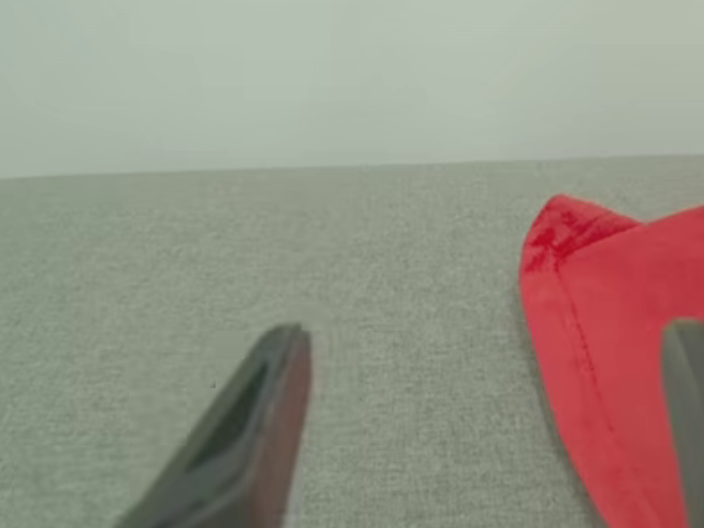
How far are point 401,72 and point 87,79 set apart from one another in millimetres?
215

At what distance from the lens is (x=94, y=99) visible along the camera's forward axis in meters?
0.637

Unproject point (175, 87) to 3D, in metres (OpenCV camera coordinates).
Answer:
(-0.120, -0.121, 0.630)

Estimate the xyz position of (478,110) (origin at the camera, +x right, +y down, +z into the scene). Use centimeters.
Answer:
(9.1, -10.9, 62.4)

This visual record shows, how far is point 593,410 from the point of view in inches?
9.94

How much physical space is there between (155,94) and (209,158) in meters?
0.056

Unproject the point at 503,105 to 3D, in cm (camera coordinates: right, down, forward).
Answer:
(10.8, -11.3, 62.1)

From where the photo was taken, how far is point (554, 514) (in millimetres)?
232

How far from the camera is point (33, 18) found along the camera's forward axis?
61.6 cm

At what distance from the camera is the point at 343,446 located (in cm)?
26.4

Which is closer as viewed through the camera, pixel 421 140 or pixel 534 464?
pixel 534 464

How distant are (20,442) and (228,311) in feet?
0.282

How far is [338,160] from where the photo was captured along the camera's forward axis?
2.114 feet

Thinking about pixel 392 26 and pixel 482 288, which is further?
pixel 392 26

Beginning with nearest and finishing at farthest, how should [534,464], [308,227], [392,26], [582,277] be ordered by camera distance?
[534,464]
[582,277]
[308,227]
[392,26]

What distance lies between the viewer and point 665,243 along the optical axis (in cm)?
29.5

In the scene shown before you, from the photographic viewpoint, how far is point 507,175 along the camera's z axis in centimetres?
44.1

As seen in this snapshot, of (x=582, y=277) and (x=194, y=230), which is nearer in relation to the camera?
(x=582, y=277)

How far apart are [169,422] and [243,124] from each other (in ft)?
1.267

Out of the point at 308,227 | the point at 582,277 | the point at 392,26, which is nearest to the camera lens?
the point at 582,277

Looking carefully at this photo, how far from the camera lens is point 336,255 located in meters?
0.368

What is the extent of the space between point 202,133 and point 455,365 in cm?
40.0

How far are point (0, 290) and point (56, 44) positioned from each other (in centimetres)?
29.7
